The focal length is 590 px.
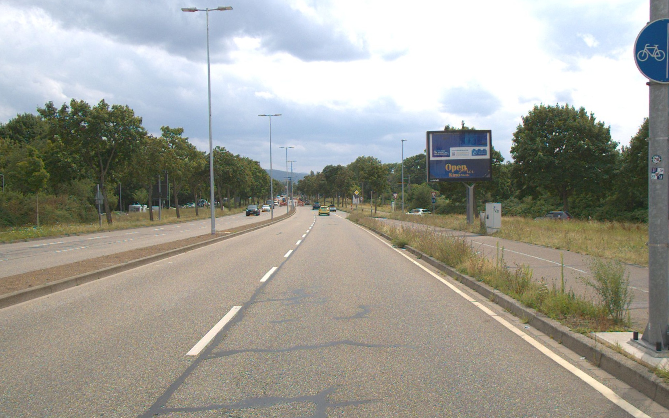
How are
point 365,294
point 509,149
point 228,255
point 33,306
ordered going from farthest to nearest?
point 509,149, point 228,255, point 365,294, point 33,306

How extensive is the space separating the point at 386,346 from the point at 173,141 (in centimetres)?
7220

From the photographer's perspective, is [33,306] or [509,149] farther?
[509,149]

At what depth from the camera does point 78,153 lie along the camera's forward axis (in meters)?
46.9

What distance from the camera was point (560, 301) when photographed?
777 cm

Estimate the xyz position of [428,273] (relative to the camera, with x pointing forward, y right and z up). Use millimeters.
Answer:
(13163, 2113, -1394)

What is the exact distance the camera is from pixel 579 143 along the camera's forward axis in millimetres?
57399

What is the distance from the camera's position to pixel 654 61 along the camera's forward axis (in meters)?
5.70

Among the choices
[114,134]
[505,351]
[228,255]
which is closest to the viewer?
[505,351]

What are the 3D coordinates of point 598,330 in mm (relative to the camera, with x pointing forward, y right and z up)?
(6582, 2977, -1302)

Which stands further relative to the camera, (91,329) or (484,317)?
(484,317)

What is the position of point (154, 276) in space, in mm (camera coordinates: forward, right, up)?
(12447, -3815, -1364)

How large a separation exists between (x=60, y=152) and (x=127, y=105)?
8.15 m

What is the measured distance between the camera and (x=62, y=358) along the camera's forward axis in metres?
5.83

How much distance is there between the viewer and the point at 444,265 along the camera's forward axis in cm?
1439

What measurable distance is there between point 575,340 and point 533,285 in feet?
9.79

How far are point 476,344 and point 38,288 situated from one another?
7.13 m

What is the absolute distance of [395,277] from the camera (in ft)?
40.7

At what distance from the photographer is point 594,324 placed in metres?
6.85

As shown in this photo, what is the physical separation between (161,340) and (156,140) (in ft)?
181

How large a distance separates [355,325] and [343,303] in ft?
5.40

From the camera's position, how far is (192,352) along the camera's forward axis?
6.03 meters

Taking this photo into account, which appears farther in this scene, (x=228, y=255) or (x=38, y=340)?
(x=228, y=255)
